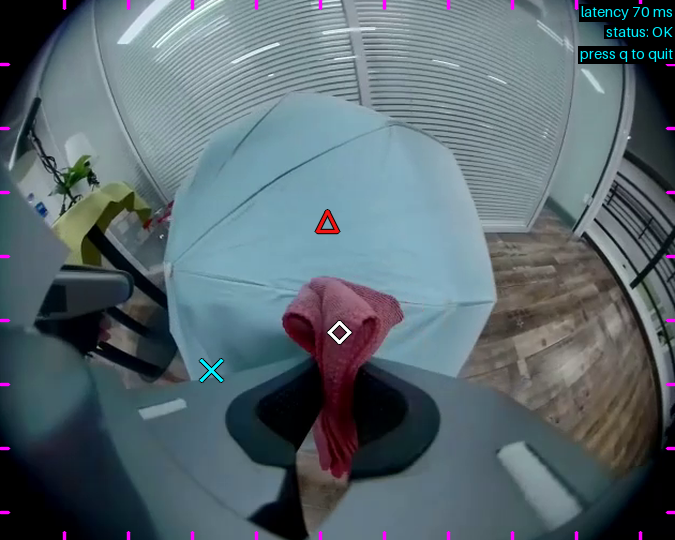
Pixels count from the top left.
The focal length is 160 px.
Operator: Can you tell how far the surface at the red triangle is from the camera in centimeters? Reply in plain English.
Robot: Estimated at 16cm.
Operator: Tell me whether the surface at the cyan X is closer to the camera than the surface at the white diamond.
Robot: No.
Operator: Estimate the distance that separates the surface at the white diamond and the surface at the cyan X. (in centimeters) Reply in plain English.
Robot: About 22cm apart.
